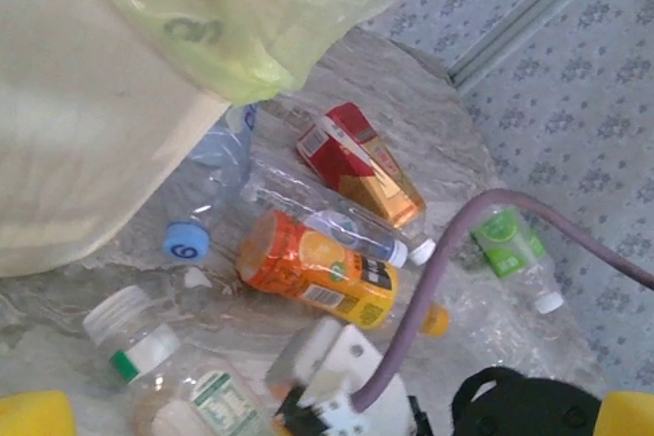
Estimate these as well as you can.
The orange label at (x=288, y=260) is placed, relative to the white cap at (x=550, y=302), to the left in this shot.
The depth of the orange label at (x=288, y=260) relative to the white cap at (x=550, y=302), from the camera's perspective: closer.
